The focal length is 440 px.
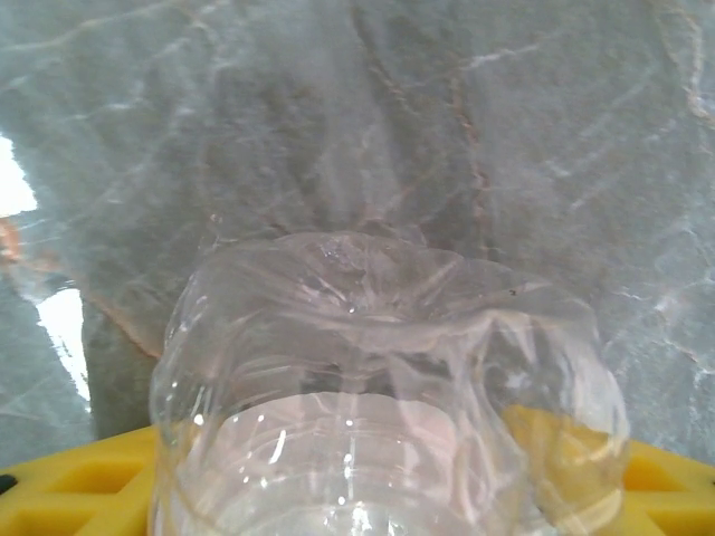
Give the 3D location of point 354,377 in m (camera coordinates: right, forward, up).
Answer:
(0.000, 0.082, -0.020)

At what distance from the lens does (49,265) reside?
0.255 ft

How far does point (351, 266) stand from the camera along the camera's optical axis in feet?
0.29

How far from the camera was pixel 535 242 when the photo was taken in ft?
0.33

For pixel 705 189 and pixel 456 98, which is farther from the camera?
pixel 705 189

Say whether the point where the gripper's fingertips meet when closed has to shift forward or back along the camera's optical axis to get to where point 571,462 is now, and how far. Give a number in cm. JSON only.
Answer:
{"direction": "back", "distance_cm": 2.5}

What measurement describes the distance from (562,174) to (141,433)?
0.10 m

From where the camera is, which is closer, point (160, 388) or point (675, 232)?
point (160, 388)

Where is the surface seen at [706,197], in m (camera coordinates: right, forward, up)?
(0.088, 0.108, 0.018)

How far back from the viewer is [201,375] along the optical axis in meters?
0.08

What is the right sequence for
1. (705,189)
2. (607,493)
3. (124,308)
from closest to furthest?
(607,493), (124,308), (705,189)

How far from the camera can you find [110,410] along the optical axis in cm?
8.7

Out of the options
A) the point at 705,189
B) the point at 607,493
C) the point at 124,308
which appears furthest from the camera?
the point at 705,189

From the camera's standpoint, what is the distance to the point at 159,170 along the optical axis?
78mm

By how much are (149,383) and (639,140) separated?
4.67 inches

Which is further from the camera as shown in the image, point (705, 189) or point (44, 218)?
point (705, 189)

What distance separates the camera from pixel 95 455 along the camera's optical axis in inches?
2.77

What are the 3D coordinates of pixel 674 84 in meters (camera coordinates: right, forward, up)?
(0.072, 0.097, 0.041)

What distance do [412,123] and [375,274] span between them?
0.101 feet

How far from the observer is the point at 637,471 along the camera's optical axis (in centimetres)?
7.0

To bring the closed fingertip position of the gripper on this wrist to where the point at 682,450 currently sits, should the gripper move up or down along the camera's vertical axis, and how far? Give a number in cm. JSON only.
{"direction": "down", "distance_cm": 2.0}

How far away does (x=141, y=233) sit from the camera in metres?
0.08

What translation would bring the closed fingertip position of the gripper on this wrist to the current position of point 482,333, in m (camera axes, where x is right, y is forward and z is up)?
(0.028, 0.005, 0.020)

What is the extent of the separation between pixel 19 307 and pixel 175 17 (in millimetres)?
58

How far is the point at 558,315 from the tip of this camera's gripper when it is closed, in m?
0.06

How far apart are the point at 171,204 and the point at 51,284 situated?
0.03 m

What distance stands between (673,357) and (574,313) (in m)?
0.04
